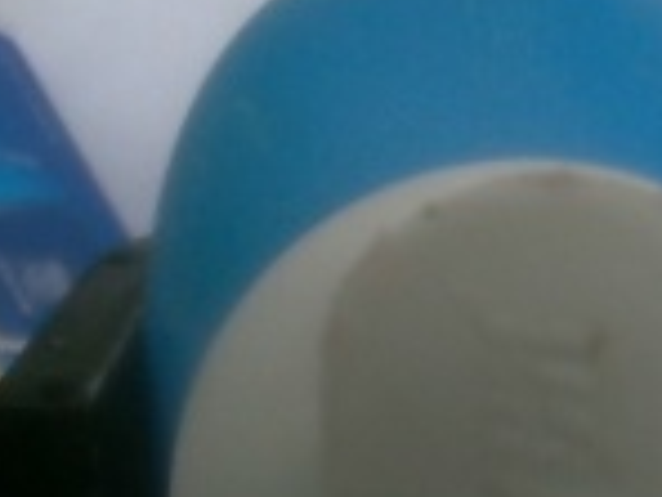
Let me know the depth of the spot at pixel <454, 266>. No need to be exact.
About 6 centimeters.
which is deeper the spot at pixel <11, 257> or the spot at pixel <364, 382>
The spot at pixel <11, 257>.
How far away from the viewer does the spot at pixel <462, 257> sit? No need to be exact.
About 6 centimeters.
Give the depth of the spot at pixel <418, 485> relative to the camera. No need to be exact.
About 6 centimeters.
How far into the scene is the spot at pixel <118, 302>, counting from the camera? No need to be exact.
About 9 centimeters.
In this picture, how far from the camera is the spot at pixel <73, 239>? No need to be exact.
About 36 centimeters.
